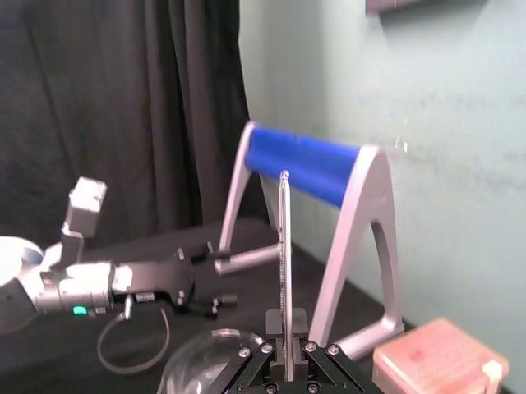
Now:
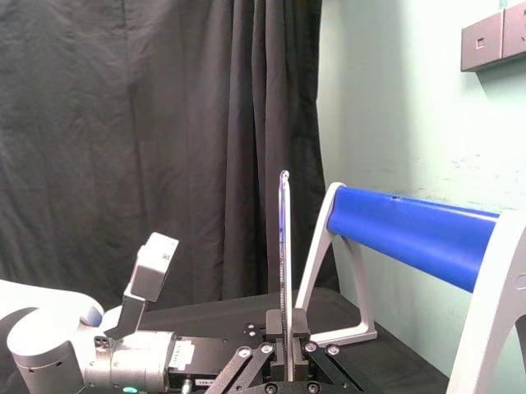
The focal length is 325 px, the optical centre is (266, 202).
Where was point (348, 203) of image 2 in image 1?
[261, 142]
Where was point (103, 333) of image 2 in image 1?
[48, 268]
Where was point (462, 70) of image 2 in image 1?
[366, 13]
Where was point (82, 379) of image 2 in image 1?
[34, 307]
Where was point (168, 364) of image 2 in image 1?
[111, 286]
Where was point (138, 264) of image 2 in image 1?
[72, 206]
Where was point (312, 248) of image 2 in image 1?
[233, 183]
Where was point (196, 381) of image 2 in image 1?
[137, 297]
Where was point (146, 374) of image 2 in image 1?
[92, 296]
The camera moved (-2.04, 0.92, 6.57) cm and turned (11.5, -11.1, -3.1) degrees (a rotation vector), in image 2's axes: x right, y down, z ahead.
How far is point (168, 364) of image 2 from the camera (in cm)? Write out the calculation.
In image 1: (111, 286)
Lens distortion: small
Without the rotation = (111, 286) rotated by (-11.5, 11.1, 3.1) degrees = (169, 344)
Parallax in y = 344 - 364 = -20 px
Pixels from centre = 344 - 202 = 142 px
Depth = (focal length * move down - pixels from centre * move ahead) / parallax = (325 * 0.92 - 142 * 6.57) / (-20) = (299 - 932.94) / (-20) = -633.94 / (-20) = 31.7 cm
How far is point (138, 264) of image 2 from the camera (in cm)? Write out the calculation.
In image 1: (72, 206)
Lens distortion: small
Without the rotation = (72, 206) rotated by (-11.5, 11.1, 3.1) degrees = (145, 261)
Parallax in x = 145 - 138 = 7 px, too small to triangulate
Depth: about 24.6 cm
